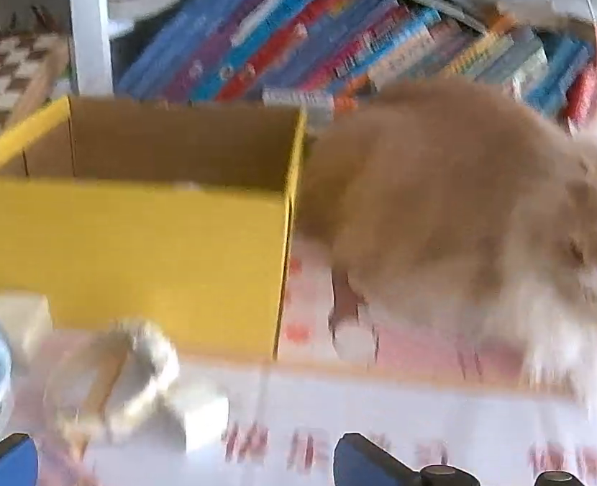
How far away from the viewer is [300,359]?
1.189 feet

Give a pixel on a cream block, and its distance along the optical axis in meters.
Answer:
(21, 317), 0.324 meters

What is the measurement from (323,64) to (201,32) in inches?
6.41

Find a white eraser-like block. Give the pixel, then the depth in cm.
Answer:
(201, 417), 27.8 cm

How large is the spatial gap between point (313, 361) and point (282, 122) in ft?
0.752

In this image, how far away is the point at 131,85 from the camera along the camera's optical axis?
703mm

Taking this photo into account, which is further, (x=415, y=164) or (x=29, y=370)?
(x=415, y=164)

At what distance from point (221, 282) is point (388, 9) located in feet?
1.574

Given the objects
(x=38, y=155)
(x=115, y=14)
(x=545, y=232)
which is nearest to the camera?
(x=545, y=232)

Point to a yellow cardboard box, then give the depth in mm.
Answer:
[122, 259], 323 mm

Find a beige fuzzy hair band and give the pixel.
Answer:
[129, 381]

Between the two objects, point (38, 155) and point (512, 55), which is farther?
point (512, 55)

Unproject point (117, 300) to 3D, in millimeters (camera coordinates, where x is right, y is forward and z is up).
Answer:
(-119, 340, -37)

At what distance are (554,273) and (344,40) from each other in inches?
16.83

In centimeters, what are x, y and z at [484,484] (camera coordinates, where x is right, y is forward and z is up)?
(11.7, 28.5, -13.6)

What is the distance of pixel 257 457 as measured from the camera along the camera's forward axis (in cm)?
28.6

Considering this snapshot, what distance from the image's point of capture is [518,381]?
0.367 m

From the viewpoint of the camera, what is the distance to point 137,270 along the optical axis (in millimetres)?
327

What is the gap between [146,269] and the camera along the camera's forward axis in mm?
326

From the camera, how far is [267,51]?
2.209ft

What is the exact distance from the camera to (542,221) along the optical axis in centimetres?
36.9
